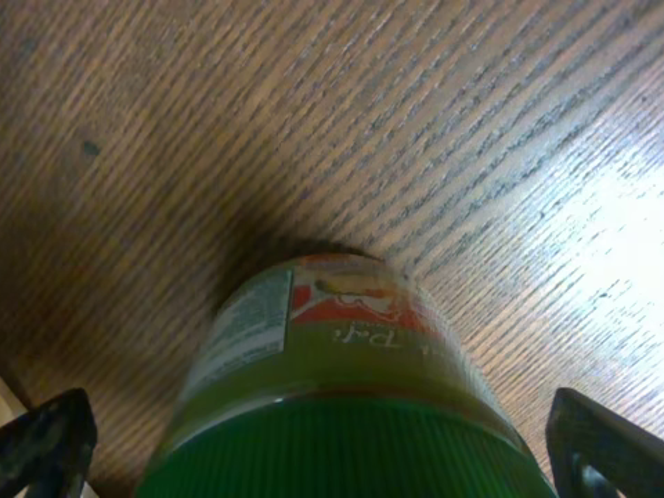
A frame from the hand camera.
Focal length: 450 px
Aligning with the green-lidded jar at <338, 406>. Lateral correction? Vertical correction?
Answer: To line the gripper up with the green-lidded jar at <338, 406>, it should move 2 mm to the right and 28 mm up.
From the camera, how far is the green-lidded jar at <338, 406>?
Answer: From the viewpoint of this photo, the green-lidded jar at <338, 406> is 59 mm away.
